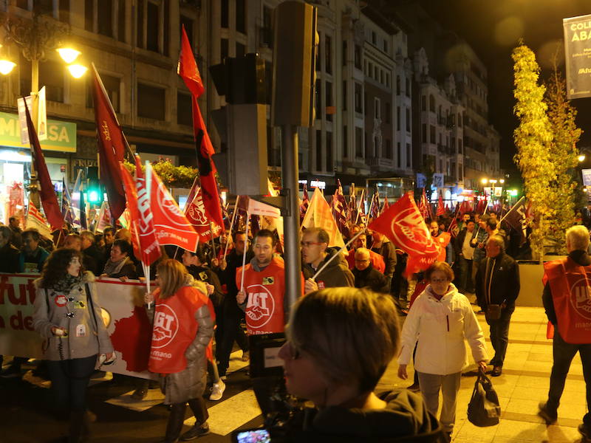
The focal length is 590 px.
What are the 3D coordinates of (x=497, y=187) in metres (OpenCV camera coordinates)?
(18.65, -3.17, 53.97)

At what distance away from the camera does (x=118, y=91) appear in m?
26.3

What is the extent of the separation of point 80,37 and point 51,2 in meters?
1.62

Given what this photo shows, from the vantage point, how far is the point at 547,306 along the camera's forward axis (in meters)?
5.59

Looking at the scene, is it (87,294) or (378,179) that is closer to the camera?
(87,294)

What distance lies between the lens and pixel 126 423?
637 centimetres

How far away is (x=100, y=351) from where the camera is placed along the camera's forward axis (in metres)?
5.46

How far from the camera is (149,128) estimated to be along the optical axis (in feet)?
89.9

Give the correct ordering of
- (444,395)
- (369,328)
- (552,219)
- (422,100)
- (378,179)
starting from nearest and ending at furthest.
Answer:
1. (369,328)
2. (444,395)
3. (552,219)
4. (378,179)
5. (422,100)

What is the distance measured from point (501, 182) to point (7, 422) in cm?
6499

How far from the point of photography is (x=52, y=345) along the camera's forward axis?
5305 mm

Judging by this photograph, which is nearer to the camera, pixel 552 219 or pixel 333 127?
pixel 552 219

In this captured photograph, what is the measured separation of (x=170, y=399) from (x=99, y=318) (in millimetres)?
996

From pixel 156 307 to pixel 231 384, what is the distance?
2551 mm

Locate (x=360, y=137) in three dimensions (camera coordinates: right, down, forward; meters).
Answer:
(5.51, -7.06, 49.51)

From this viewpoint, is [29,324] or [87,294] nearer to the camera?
[87,294]

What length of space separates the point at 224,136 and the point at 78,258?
221 centimetres

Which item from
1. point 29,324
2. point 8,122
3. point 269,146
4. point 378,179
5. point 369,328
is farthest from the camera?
point 378,179

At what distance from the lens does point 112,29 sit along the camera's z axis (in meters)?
25.9

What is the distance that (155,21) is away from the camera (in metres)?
28.7

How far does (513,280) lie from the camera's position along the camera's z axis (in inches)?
314

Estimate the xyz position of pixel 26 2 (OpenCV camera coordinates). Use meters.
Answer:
(-9.91, -8.09, 21.98)

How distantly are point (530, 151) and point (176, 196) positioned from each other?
1169 centimetres
